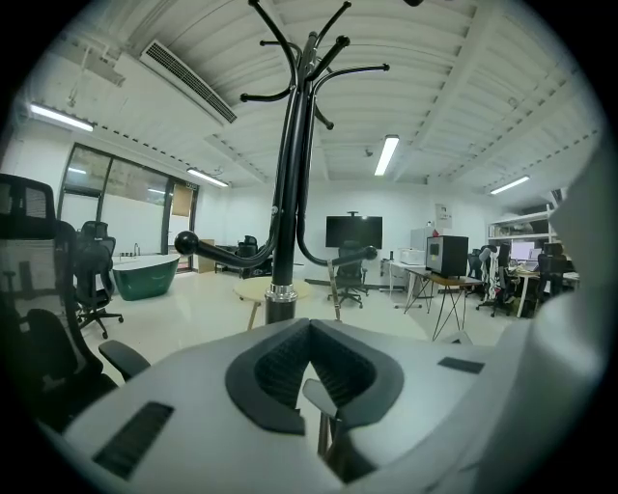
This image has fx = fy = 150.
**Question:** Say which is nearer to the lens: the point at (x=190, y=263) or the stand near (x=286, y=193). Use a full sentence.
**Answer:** Of the point at (x=190, y=263) and the stand near (x=286, y=193), the one in front from the camera's view is the stand near (x=286, y=193).

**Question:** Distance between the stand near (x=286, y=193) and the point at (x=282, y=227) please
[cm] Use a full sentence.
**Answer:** Going straight from the stand near (x=286, y=193) to the point at (x=282, y=227) covers 5.2 centimeters.

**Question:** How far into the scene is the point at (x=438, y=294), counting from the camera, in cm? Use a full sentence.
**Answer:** The camera sees the point at (x=438, y=294) at a depth of 310.0 centimeters.

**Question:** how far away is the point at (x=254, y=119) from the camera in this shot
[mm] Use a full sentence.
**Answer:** Measured from the camera, the point at (x=254, y=119) is 2123 millimeters away.

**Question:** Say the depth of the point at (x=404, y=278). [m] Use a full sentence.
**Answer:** The camera is separated from the point at (x=404, y=278) by 3.668 meters.

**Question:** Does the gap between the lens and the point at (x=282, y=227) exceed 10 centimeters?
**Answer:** yes

